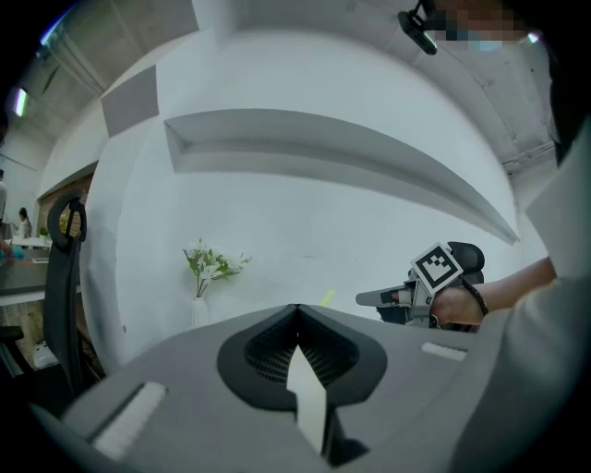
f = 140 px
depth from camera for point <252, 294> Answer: About 435 millimetres
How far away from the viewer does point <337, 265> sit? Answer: About 476 millimetres
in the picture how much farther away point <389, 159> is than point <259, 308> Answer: About 66 millimetres
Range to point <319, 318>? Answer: About 83 millimetres
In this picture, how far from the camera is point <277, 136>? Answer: About 459 millimetres
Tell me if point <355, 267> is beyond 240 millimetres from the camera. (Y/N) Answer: Y
